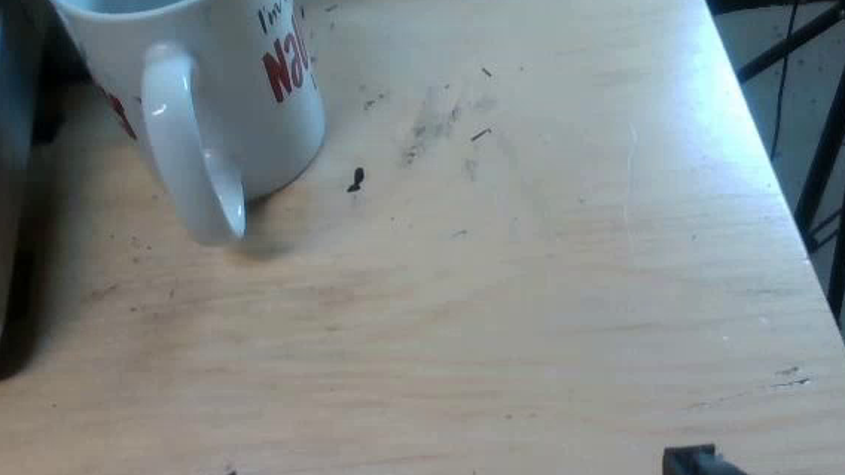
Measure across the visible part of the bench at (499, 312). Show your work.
Physical span: about 29.7 cm
Edges: (30, 312), (829, 312)
Apparent span = 829 - 30 = 799 px
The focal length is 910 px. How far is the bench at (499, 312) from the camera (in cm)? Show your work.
Depth = focal length * physical span / apparent span = 910 * 29.7 / 799 = 33.8 cm
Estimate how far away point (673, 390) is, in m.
0.307
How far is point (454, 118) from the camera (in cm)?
38.7
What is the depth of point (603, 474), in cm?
29.4
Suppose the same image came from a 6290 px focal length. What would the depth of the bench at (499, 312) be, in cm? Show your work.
Depth = focal length * physical span / apparent span = 6290 * 29.7 / 799 = 233.8 cm
